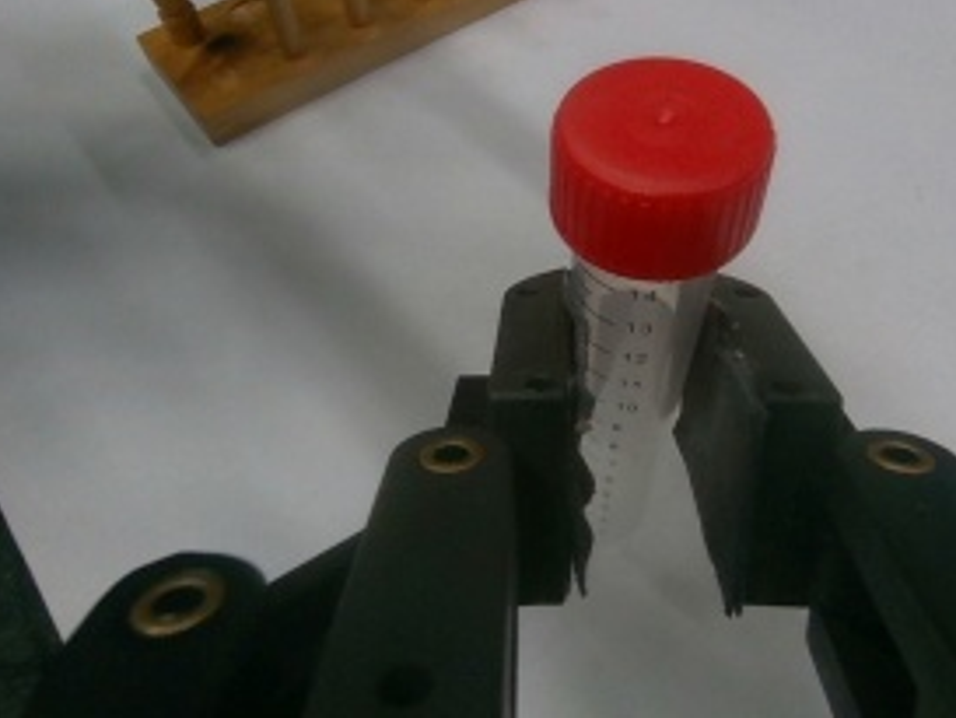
Q1. What's the minimum gripper opening that fits around the smooth red plastic cap at (x=663, y=127)?
A1. The span of the smooth red plastic cap at (x=663, y=127) from edge to edge is 17 mm.

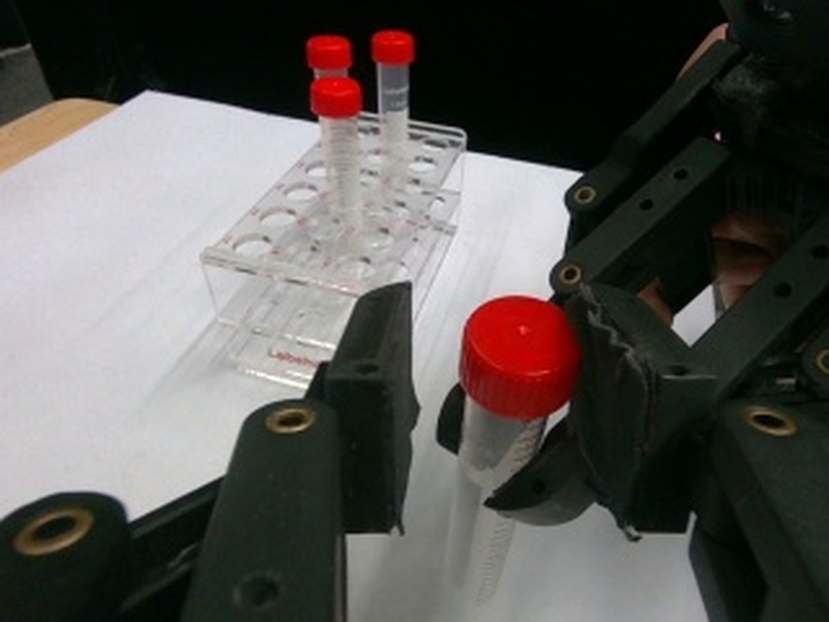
Q2. What's the minimum gripper opening that fits around the cap at (x=522, y=351)?
A2. The span of the cap at (x=522, y=351) from edge to edge is 20 mm.

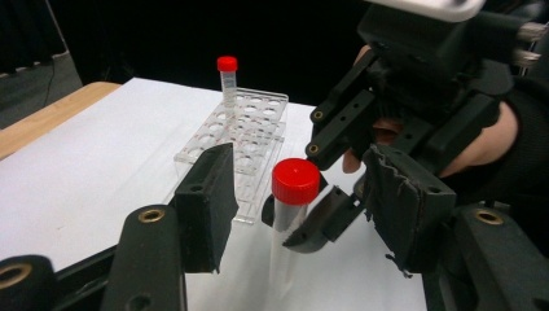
Q3. What's the minimum gripper opening that fits around the red cap at (x=295, y=174)?
A3. The span of the red cap at (x=295, y=174) from edge to edge is 20 mm.

